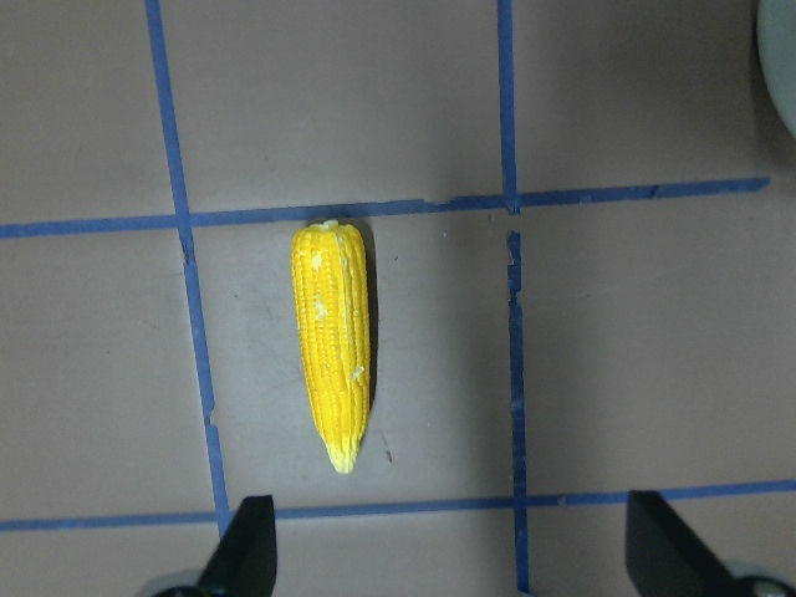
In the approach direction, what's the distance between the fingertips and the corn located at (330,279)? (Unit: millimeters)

roughly 223 millimeters

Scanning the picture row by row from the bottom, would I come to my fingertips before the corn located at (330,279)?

yes

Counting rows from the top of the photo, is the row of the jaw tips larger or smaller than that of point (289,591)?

smaller

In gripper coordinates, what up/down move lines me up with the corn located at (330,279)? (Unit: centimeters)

up: 4.7 centimeters

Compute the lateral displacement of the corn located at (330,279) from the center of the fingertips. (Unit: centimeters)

left: 6.1 centimeters

